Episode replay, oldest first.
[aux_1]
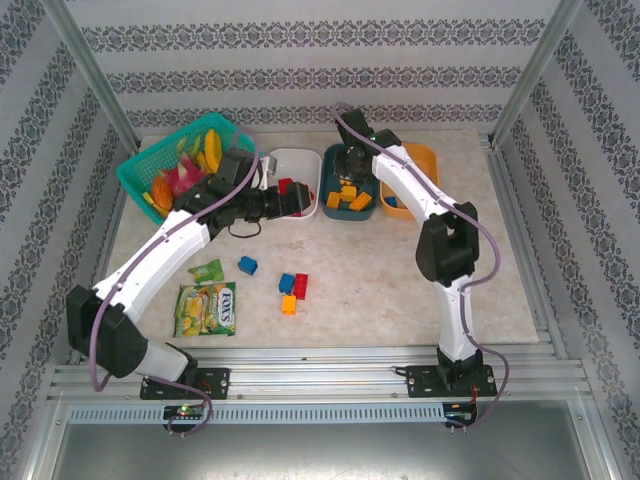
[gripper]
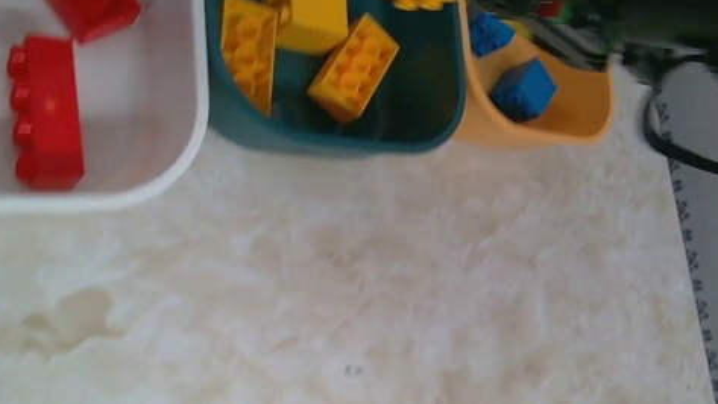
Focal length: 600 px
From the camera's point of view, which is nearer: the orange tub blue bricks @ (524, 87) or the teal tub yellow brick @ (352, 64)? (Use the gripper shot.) teal tub yellow brick
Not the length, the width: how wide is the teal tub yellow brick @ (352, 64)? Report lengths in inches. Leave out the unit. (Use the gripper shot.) 1.4
